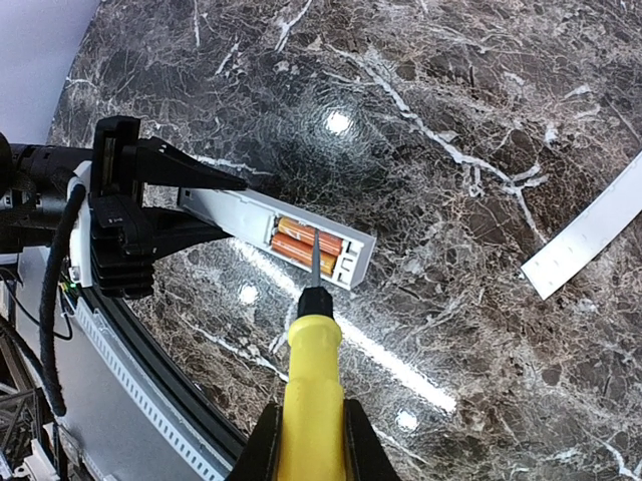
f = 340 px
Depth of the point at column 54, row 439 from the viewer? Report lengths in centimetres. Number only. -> 57.4
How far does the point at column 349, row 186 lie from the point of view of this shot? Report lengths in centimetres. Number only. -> 25.6
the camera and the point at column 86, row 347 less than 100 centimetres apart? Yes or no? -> Yes
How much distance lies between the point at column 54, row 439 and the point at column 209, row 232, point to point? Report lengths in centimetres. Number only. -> 81.4
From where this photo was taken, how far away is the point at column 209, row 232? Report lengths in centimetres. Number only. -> 22.4
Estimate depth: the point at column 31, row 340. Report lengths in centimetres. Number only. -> 60.9
